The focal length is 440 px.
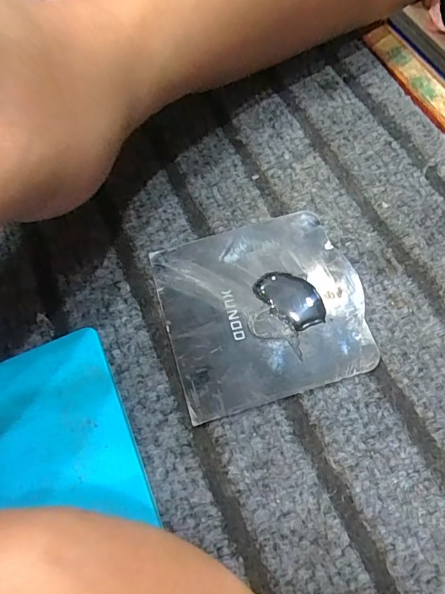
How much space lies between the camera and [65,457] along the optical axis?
0.159 metres

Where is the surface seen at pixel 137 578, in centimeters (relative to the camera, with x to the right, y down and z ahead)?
(-1.6, 5.4, 8.5)

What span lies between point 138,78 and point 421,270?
0.133m

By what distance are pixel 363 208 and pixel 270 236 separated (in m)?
0.044

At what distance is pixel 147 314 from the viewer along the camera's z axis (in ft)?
0.615

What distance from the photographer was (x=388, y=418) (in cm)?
15.3

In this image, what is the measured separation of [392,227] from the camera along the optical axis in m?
0.189

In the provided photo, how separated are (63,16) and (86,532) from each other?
15.4 centimetres

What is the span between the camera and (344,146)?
213 mm

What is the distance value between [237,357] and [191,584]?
0.292ft

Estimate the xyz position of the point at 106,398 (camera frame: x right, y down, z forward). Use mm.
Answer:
(-42, 38, 168)

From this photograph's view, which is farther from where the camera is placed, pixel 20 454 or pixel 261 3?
pixel 261 3

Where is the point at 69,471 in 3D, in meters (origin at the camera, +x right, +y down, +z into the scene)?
(-0.053, 0.061, 0.157)

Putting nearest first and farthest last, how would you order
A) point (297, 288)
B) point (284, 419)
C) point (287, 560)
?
point (287, 560) → point (284, 419) → point (297, 288)

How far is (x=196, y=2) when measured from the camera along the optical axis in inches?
6.98

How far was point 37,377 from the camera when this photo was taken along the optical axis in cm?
17.5

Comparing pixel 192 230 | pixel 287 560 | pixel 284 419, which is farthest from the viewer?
pixel 192 230

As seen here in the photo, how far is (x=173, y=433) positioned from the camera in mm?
162

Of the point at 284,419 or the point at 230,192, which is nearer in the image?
the point at 284,419

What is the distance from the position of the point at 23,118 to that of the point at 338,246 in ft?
0.404

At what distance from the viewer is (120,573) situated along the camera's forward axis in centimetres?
8.5
